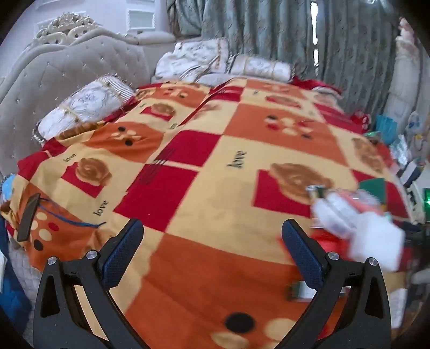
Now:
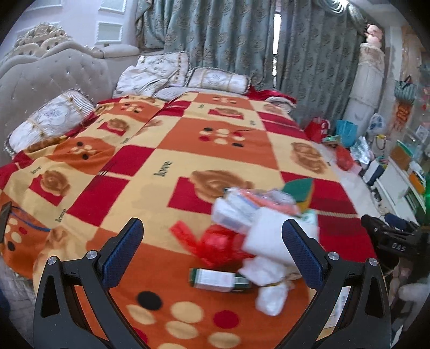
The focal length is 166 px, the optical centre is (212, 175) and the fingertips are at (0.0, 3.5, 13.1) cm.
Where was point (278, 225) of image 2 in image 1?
[390, 231]
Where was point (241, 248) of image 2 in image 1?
[347, 256]
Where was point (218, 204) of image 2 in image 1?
[319, 205]
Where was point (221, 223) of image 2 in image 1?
[330, 228]
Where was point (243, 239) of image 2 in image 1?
[348, 245]
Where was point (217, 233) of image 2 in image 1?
[323, 239]
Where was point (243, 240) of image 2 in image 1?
[348, 247]
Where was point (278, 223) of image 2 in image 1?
[389, 230]
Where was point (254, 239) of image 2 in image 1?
[365, 246]
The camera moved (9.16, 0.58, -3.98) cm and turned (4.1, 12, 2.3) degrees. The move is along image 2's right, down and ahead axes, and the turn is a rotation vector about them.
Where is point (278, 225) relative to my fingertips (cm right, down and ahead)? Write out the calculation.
Same point in image 1: (390, 231)
Lens distortion: too large to triangulate
Depth by eye ≈ 17.9 cm
Right of the camera ≈ 7.8 cm
Down from the camera ≈ 5.8 cm
From the fingertips = (right, down, depth) − fingertips = (7.8, 5.8, 17.9) − (0.0, 3.5, 13.1) = (7.8, 2.3, 4.8) cm
Is that point where the fingertips would close? no
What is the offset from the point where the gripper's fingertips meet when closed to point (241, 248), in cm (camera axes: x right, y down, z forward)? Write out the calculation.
Same point in image 1: (347, 256)
Lens distortion: too large to triangulate
Depth by eye ≈ 18.8 cm
Right of the camera ≈ 3.5 cm
Down from the camera ≈ 9.0 cm
From the fingertips = (right, down, depth) − fingertips = (3.5, 9.0, 18.8) − (0.0, 3.5, 13.1) = (3.5, 5.5, 5.7) cm
Is that point where the fingertips would close? no
